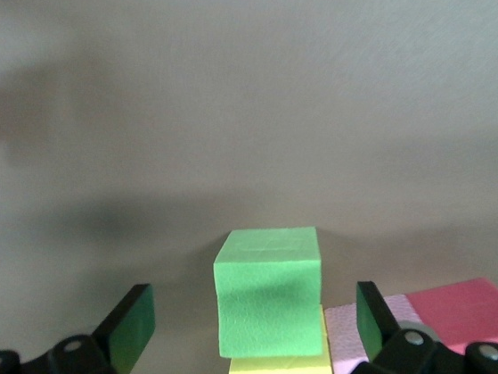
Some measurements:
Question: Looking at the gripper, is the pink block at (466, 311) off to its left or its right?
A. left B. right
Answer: B.

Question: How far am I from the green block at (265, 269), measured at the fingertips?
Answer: 2.4 centimetres

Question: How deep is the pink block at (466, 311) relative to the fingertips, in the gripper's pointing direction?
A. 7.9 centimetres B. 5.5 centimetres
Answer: B.

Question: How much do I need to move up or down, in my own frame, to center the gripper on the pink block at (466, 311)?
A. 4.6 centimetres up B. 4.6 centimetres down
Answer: B.

